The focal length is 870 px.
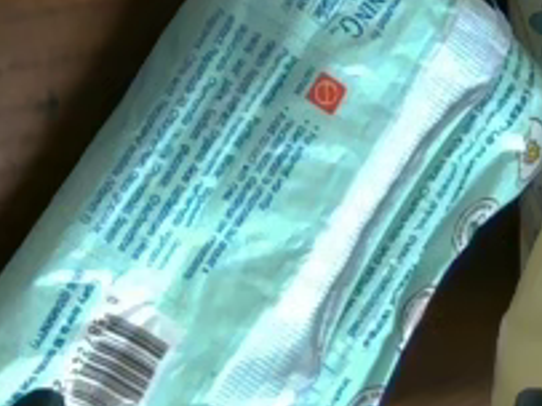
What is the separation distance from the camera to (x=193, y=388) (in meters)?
0.139

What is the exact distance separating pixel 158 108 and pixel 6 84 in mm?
25

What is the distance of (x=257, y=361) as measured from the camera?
14.0 cm

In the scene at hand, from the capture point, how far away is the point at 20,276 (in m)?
0.132

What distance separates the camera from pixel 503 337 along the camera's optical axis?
0.177 m

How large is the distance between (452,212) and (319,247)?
2.4 centimetres

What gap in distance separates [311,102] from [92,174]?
3.6 centimetres

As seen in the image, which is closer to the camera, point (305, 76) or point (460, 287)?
point (305, 76)

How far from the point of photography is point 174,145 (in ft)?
0.436

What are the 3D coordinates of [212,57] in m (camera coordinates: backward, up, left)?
(-0.134, 0.023, 0.009)

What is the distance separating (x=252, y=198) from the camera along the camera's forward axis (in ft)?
0.442

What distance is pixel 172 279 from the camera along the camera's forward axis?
134mm

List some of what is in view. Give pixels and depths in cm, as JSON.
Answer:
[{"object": "mint-green plastic packet", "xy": [273, 185], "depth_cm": 13.5}]

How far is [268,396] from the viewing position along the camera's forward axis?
0.468 feet

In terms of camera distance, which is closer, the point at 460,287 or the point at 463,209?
the point at 463,209

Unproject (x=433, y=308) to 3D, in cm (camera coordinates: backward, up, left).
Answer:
(-20.8, -2.5, -3.9)

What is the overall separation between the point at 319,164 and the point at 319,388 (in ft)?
0.122
